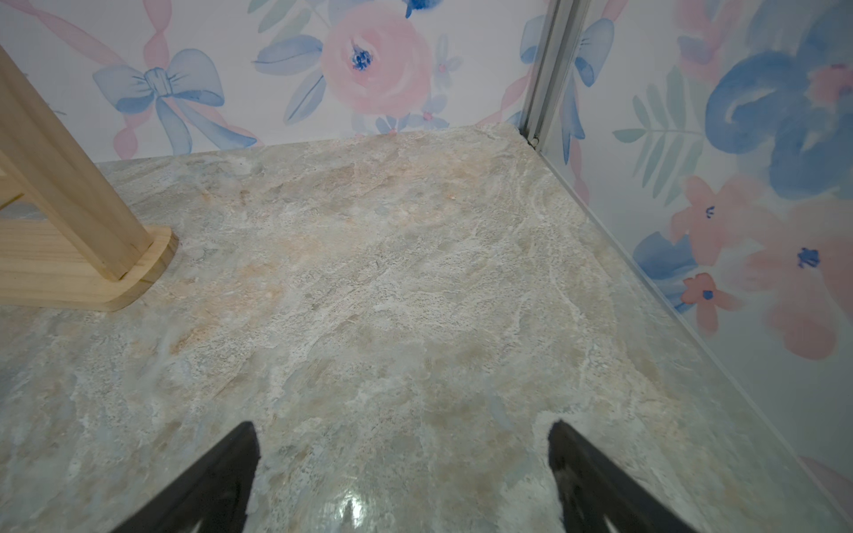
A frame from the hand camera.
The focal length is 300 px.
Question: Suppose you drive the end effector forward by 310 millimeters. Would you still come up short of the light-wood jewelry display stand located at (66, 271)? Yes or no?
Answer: no

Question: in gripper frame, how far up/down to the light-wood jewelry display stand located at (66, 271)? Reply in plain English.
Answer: For the arm to point straight at the light-wood jewelry display stand located at (66, 271), its up/down shift in the tool frame is 33 millimeters down.

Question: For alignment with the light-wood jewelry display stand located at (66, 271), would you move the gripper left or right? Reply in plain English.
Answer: To center on the light-wood jewelry display stand located at (66, 271), the arm must translate left.

